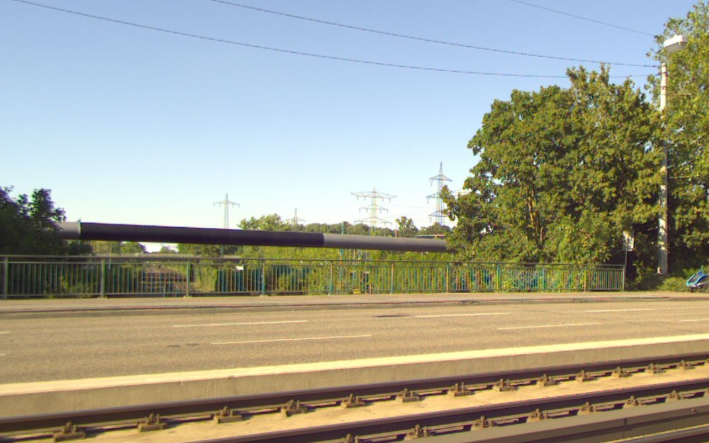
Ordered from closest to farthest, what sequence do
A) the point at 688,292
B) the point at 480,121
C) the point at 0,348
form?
the point at 0,348
the point at 688,292
the point at 480,121

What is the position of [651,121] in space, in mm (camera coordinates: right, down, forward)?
(15159, -4878, 31958)

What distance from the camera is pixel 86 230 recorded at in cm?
3602

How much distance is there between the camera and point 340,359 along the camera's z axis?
8.93 m

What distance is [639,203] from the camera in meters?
31.0

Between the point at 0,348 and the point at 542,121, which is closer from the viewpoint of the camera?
the point at 0,348

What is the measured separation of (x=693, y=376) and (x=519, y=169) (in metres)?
24.9

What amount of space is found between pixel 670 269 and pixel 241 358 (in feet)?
97.3

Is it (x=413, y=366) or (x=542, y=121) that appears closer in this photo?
(x=413, y=366)

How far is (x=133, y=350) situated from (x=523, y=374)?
5.81 m

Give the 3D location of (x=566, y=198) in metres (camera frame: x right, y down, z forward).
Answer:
(11.63, -1.21, 34.76)

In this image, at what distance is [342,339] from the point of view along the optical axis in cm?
1130

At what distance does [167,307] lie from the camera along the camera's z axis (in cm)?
1728

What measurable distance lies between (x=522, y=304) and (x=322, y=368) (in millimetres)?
13976

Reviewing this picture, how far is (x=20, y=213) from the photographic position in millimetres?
25455

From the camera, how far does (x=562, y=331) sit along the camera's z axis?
1262 cm

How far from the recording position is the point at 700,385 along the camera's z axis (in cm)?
758

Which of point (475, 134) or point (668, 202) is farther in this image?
point (475, 134)

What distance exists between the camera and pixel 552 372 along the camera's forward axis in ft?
28.1

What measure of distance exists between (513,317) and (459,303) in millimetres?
5114

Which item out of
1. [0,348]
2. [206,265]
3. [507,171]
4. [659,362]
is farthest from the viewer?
[507,171]

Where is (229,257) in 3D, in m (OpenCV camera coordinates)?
(-4.00, 1.12, 21.60)

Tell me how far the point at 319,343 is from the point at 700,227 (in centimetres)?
2804
